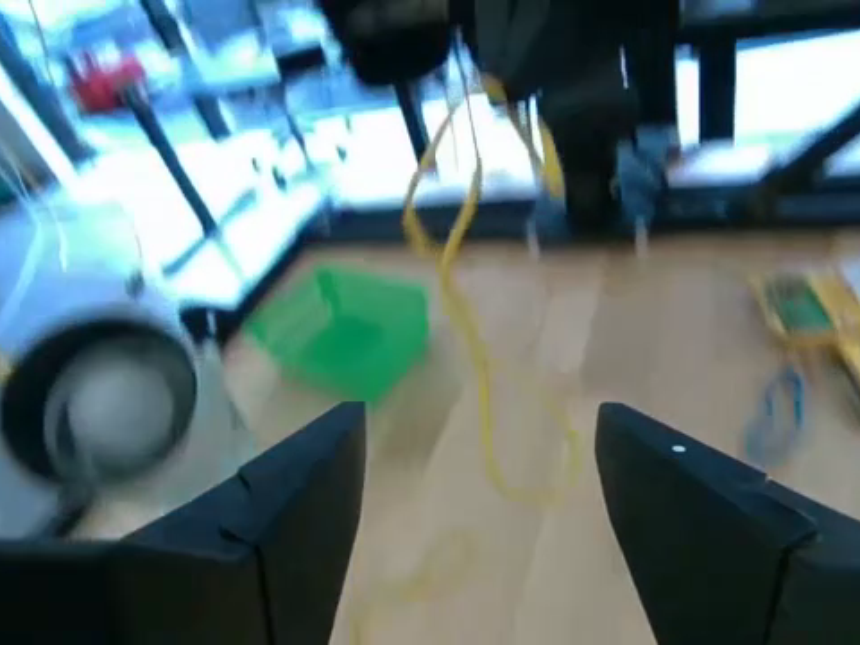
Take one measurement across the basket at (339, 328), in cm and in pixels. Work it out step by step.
Actual size ≈ 16.6 cm
Edges: (258, 312), (423, 351)
Size in the image = √((423 − 258)² + (351 − 312)²) = 170 px
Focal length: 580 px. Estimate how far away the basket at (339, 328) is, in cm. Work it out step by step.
Distance from the camera = focal length × actual size / size in the image = 580 × 16.6 / 170 = 56.6 cm
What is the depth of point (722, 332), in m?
0.45
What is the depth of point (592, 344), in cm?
48.3
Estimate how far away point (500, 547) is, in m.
0.37
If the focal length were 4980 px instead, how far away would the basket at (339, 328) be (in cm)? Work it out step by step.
Distance from the camera = focal length × actual size / size in the image = 4980 × 16.6 / 170 = 486.3 cm
